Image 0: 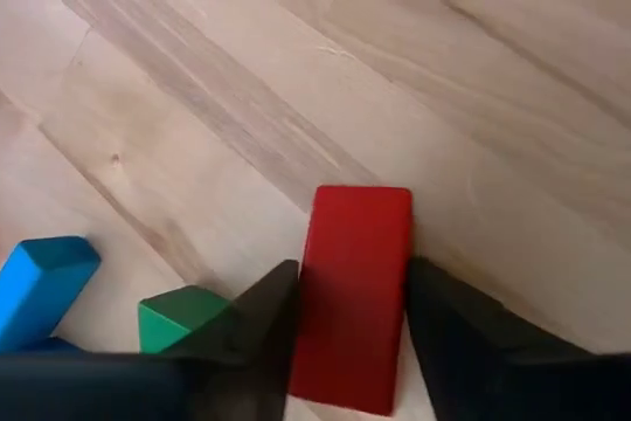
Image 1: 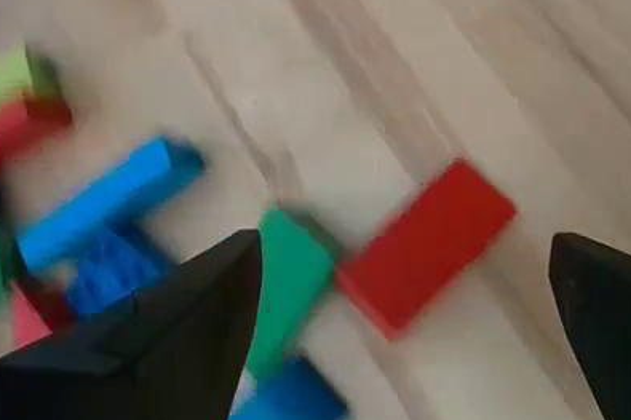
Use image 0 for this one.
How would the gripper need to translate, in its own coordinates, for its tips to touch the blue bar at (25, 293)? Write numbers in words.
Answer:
four inches left, then zero inches down, then zero inches forward
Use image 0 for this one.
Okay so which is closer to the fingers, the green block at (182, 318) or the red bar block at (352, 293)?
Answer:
the red bar block
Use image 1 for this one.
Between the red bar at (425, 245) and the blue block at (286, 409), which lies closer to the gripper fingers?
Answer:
the red bar
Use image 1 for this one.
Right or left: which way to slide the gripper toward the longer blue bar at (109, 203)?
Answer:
left
